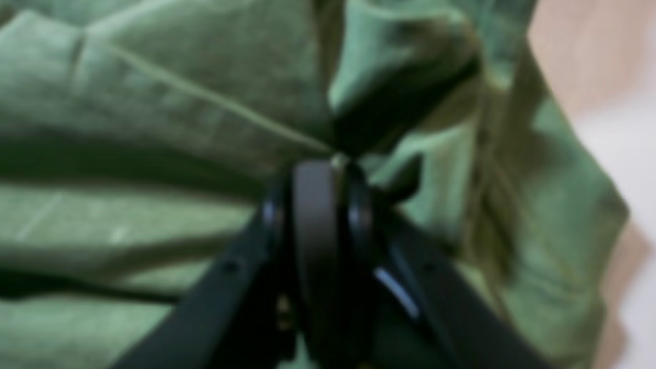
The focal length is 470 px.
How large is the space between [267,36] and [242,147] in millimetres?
28

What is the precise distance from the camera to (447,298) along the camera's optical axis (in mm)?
74

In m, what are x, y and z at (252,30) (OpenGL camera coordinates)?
(-0.018, 0.037, -0.119)

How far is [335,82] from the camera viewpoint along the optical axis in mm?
118

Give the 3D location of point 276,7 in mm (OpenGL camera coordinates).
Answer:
(-13, 43, -118)

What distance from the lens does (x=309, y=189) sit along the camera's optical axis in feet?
0.300

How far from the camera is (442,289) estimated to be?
7.6cm

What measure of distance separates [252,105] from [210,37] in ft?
0.063

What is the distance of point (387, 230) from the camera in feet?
0.302

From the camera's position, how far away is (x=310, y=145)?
0.118 meters

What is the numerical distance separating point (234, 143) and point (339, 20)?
0.040 metres

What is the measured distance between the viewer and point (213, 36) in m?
0.120

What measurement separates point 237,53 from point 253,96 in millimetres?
11

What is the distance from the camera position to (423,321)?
0.235 ft

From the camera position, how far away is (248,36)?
0.119 metres

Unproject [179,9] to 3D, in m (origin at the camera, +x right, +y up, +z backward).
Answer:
(-0.037, 0.043, -0.121)

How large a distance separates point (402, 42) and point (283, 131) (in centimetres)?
3.5
